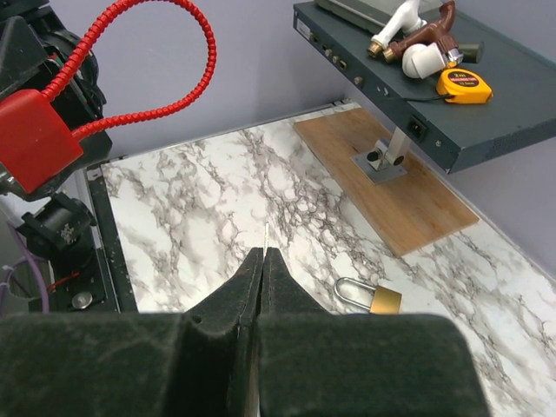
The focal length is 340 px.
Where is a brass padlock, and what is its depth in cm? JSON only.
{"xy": [387, 300], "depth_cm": 58.0}
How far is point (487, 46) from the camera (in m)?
0.554
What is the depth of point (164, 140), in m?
0.854
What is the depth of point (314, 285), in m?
0.607
